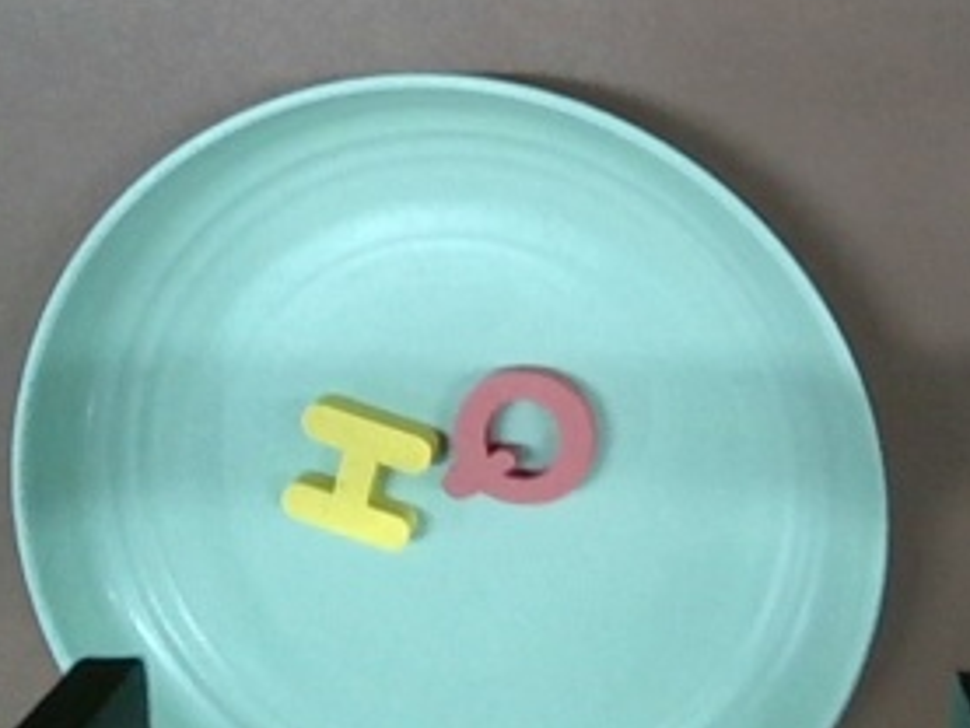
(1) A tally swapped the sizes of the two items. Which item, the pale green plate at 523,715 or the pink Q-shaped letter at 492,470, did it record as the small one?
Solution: the pale green plate
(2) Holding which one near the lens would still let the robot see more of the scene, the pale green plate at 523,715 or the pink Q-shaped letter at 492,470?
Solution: the pink Q-shaped letter
